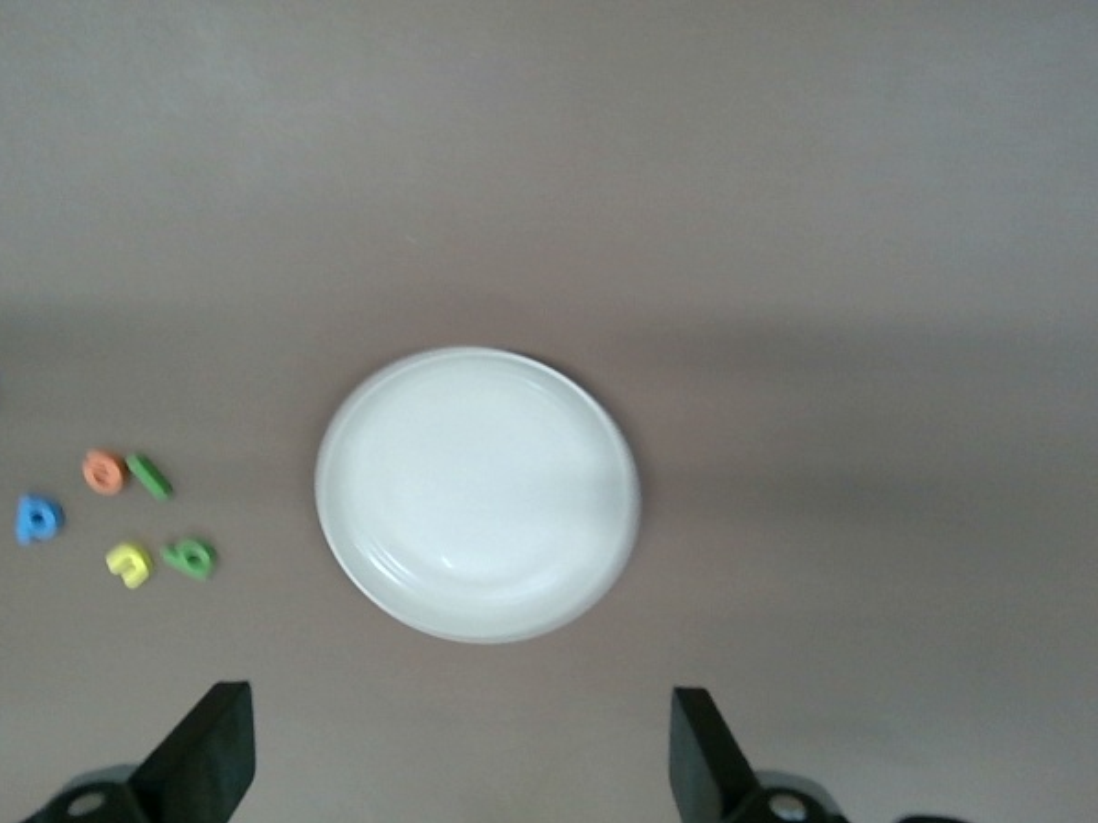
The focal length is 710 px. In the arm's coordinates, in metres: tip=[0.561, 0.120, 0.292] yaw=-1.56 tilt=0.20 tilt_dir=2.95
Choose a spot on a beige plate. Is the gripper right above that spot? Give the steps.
Beige plate: at (476, 495)
Where the gripper would land: (512, 394)
Gap right in the image: about -0.024 m
Gap up in the image: about -0.070 m
Image right, in the arm's axes = (cos(yaw), sin(yaw)) = (cos(-1.56), sin(-1.56)) = (0.011, -1.000)
Image up, in the arm's axes = (-sin(yaw), cos(yaw)) = (1.000, 0.011)
Move = gap right * image right + gap up * image up = -0.024 * (0.011, -1.000) + (-0.070) * (1.000, 0.011) = (-0.070, 0.023) m
Goal = tip + move = (0.561, 0.120) + (-0.070, 0.023) = (0.491, 0.143) m
Distance to move = sqrt((-0.070)^2 + 0.023^2) = 0.074 m
Lined up (within 0.02 m)? 0.074 >= 0.02, so no
